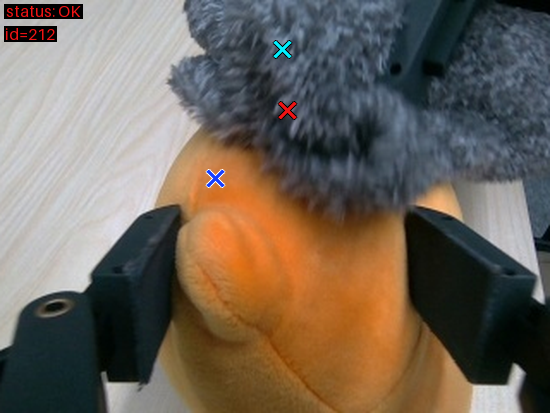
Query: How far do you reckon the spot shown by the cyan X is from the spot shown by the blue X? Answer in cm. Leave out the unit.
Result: 3.6
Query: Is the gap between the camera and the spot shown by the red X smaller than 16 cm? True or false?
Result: True
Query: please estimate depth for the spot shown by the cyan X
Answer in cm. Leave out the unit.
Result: 9.3
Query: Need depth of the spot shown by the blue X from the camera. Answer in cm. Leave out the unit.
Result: 9.0
